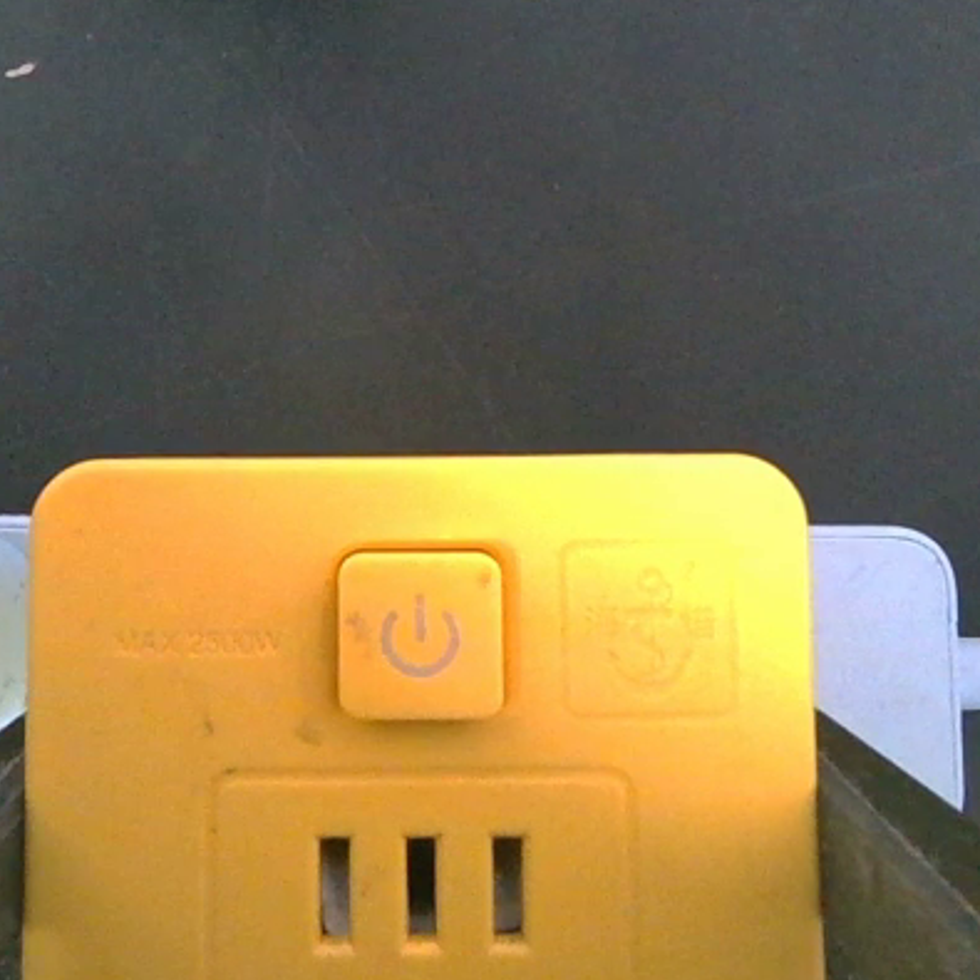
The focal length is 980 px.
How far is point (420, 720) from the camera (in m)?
0.070
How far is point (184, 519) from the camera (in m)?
0.072
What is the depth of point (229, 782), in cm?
7.0
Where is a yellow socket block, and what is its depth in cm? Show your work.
Position in the image: (398, 723)
Opposite edges: (28, 725), (812, 725)
Size in pixels = 812 - 28 = 784 px
Physical size: about 5.8 cm
Depth = focal length * physical size / size in pixels = 980 * 5.8 / 784 = 7.2 cm
